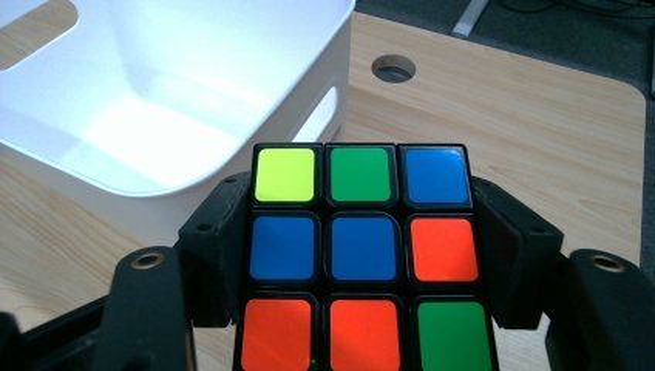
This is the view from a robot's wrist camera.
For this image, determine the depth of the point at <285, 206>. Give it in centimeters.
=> Seen from the camera, the point at <285, 206> lies at a depth of 8.7 centimeters.
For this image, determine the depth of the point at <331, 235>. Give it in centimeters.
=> Seen from the camera, the point at <331, 235> lies at a depth of 8.4 centimeters.
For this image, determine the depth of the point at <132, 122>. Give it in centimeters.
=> Seen from the camera, the point at <132, 122> lies at a depth of 34.1 centimeters.
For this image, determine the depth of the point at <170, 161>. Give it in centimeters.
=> Seen from the camera, the point at <170, 161> lies at a depth of 31.5 centimeters.
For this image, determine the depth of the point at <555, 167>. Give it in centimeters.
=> Seen from the camera, the point at <555, 167> lies at a depth of 30.4 centimeters.
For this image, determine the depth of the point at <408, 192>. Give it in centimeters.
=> Seen from the camera, the point at <408, 192> lies at a depth of 8.9 centimeters.
